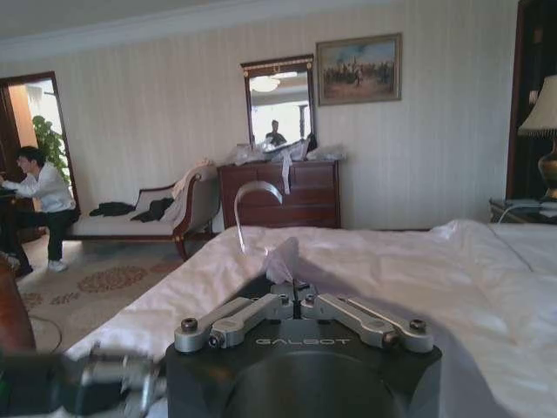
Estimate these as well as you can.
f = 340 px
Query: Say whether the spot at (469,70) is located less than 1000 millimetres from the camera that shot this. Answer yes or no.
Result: no
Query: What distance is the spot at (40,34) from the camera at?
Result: Depth: 398.5 centimetres.
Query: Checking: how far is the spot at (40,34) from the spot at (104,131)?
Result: Straight line: 132.2 centimetres.
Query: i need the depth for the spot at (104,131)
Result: I'd say 410.9 centimetres.
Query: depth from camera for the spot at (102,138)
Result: Its depth is about 413.9 centimetres.
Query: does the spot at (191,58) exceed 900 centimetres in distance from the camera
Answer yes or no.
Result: no
